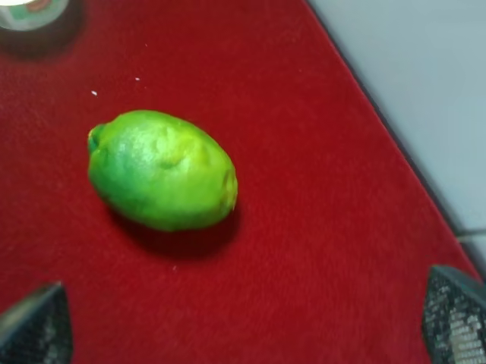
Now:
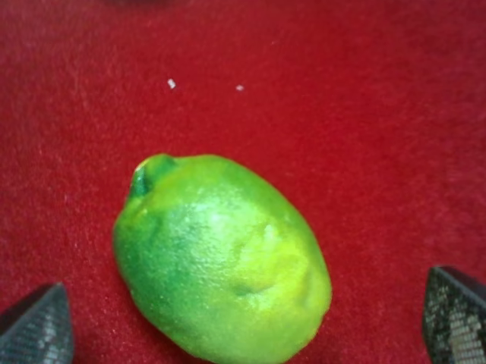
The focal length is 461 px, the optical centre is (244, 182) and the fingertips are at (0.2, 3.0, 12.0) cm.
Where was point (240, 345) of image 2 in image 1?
[179, 197]
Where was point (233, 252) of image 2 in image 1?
[152, 146]
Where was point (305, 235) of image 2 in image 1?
[196, 130]
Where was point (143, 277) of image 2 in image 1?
[111, 183]
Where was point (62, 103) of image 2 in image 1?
[34, 131]
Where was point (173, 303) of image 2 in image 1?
[131, 187]
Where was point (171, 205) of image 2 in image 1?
[110, 138]
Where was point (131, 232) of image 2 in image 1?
[95, 165]
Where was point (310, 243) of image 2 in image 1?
[201, 133]
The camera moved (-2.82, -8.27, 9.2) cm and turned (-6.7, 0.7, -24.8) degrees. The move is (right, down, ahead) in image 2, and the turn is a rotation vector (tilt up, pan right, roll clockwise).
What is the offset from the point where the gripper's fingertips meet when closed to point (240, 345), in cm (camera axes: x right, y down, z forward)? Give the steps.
In image 1: (179, 197)
Lens distortion: small
Without the rotation = (179, 197) rotated by (6.7, -0.7, 24.8) degrees = (184, 114)
Disparity in y = 114 - 345 = -231 px
Pixels from centre = 114 - 182 = -68 px
Depth = (focal length × move down - pixels from centre × move ahead) / disparity = (461 × (-8.27) - (-68) × 9.2) / (-231) = (-3812.47 - (-625.6)) / (-231) = -3186.87 / (-231) = 13.8 cm
Right of the camera = (x - centre x) × depth / focal length = (240 - 244) × 13.8 / 461 = -0.1 cm
Down from the camera = (y - centre y) × depth / focal length = (345 - 182) × 13.8 / 461 = 4.9 cm
From the fingertips = (right, down, depth) - fingertips = (-0.1, 4.9, 13.8) - (0.2, 3.0, 12.0) = (-0.3, 1.9, 1.8) cm
Between the fingers? no
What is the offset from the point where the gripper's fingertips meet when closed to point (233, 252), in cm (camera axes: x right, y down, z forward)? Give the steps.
In image 1: (152, 146)
Lens distortion: small
Without the rotation = (152, 146) rotated by (6.7, -0.7, 24.8) degrees = (180, 55)
Disparity in y = 55 - 252 = -197 px
Pixels from centre = 55 - 182 = -127 px
Depth = (focal length × move down - pixels from centre × move ahead) / disparity = (461 × (-8.27) - (-127) × 9.2) / (-197) = (-3812.47 - (-1168.4)) / (-197) = -2644.07 / (-197) = 13.4 cm
Right of the camera = (x - centre x) × depth / focal length = (233 - 244) × 13.4 / 461 = -0.3 cm
Down from the camera = (y - centre y) × depth / focal length = (252 - 182) × 13.4 / 461 = 2.0 cm
From the fingertips = (right, down, depth) - fingertips = (-0.3, 2.0, 13.4) - (0.2, 3.0, 12.0) = (-0.5, -1.0, 1.4) cm
Between the fingers? no
